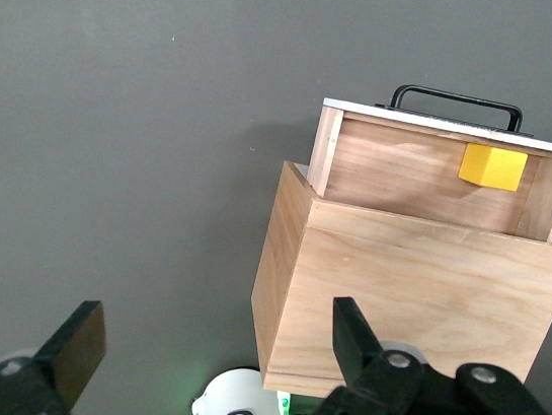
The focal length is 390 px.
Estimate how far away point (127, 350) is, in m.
0.71
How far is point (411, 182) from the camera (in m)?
0.51
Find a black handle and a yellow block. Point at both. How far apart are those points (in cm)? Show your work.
Black handle: at (516, 113), depth ≈ 47.4 cm
Yellow block: at (490, 166), depth ≈ 46.7 cm
Difference in the image plane ≈ 7.4 cm
Depth difference = 47.4 − 46.7 = 0.7 cm
Straight-line distance = √(difference in the image plane² + depth difference²) = √(7.4² + 0.7²) = 7.4 cm
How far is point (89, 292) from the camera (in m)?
0.68
